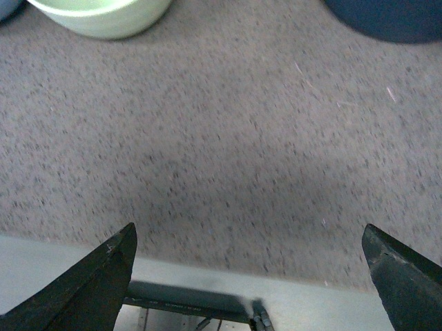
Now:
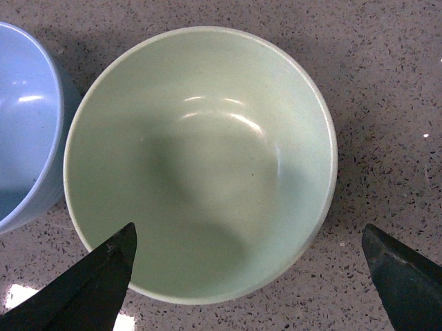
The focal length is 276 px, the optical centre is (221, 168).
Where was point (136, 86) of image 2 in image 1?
out of view
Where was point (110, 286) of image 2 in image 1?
on the gripper
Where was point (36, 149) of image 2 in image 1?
out of view
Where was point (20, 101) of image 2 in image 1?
out of view
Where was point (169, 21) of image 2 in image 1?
out of view
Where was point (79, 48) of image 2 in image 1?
out of view
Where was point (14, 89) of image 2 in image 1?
out of view
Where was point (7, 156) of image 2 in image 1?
out of view
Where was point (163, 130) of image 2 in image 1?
out of view
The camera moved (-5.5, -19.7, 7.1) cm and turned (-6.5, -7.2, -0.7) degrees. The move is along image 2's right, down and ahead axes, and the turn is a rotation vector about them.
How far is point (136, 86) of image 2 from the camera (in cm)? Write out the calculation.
Same point in image 1: out of view, so can't triangulate
Estimated depth ≈ 15.5 cm
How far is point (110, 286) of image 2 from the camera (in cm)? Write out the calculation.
Same point in image 1: it moves with the camera, so can't triangulate
Estimated depth ≈ 8.0 cm
